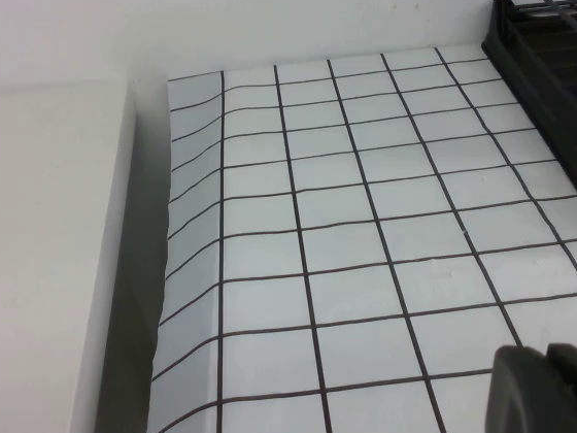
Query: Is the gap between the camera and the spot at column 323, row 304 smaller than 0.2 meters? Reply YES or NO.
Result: NO.
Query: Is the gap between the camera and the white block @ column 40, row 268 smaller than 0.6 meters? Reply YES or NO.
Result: YES.
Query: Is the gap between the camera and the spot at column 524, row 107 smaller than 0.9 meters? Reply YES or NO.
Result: YES.
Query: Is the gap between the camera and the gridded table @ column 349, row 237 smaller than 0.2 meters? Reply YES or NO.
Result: NO.
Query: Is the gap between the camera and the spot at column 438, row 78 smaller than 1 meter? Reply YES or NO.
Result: YES.
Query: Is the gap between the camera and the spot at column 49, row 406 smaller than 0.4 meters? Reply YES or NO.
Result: YES.
